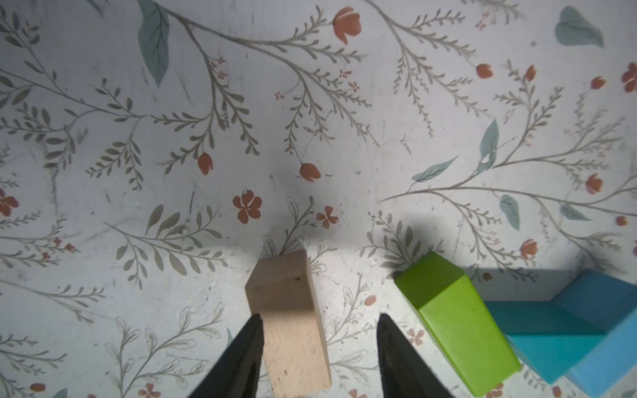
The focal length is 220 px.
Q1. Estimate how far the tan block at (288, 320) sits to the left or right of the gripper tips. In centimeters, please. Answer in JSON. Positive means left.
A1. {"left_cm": 1.4}

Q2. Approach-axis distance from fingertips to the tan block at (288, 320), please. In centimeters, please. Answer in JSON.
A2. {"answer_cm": 0.6}

